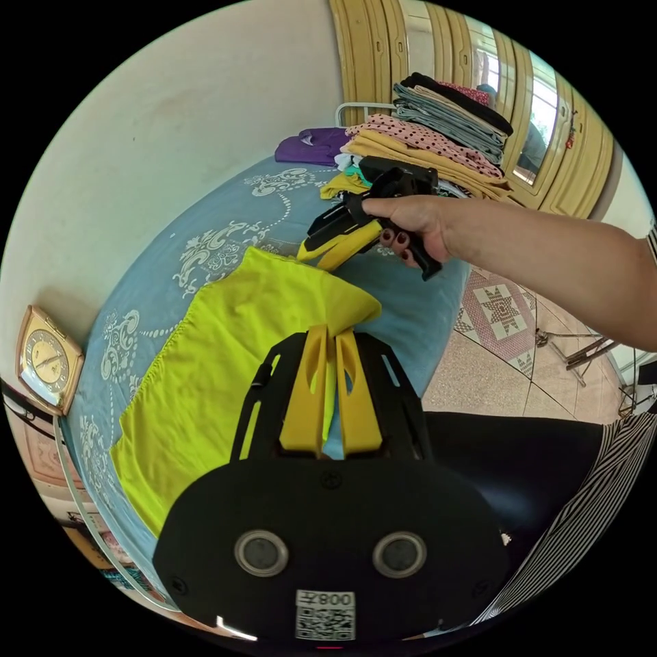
depth of point (233,413): 26 cm
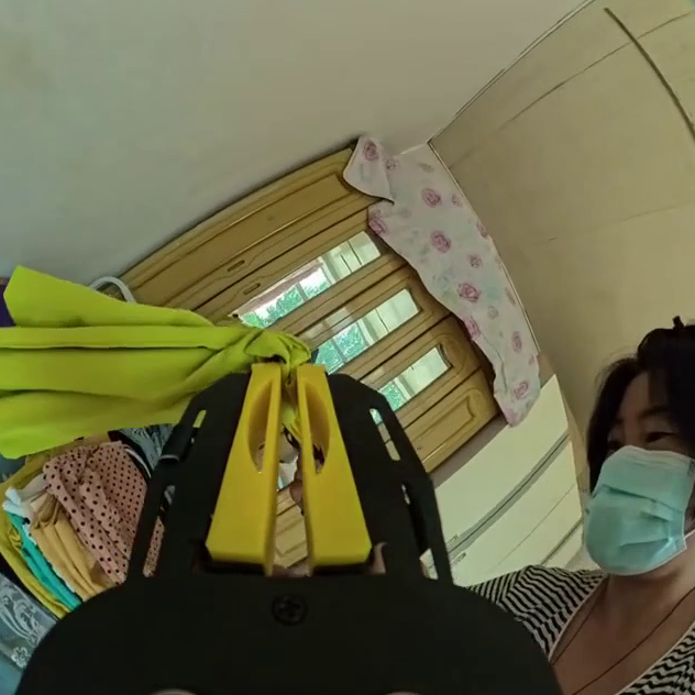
depth of point (228,280): 140 cm
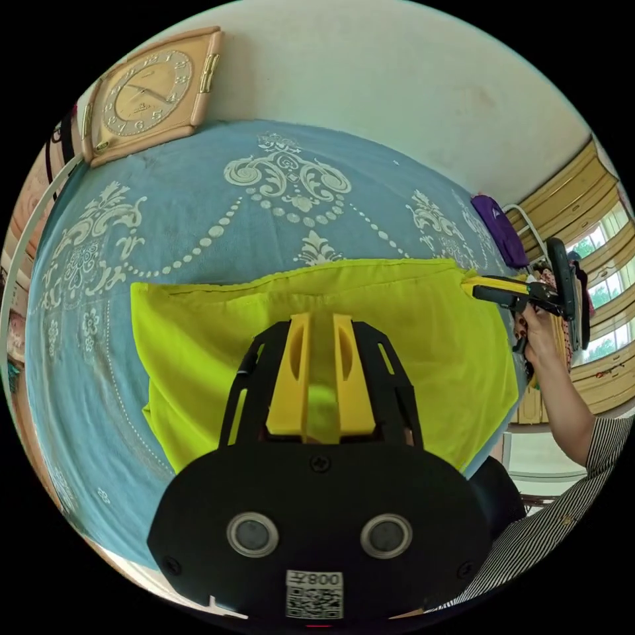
depth of point (380,463): 5 cm
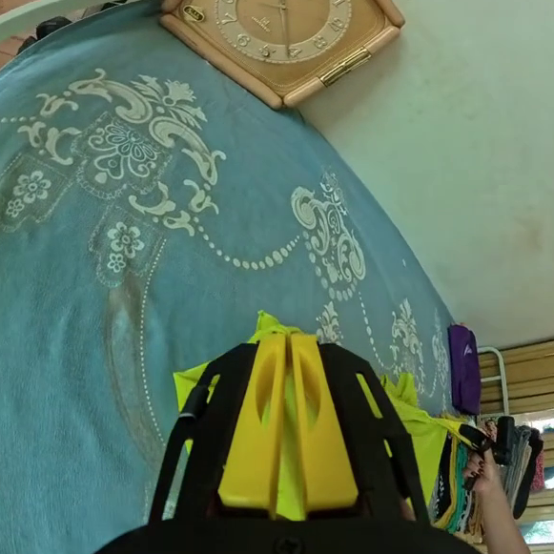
depth of point (276,263): 40 cm
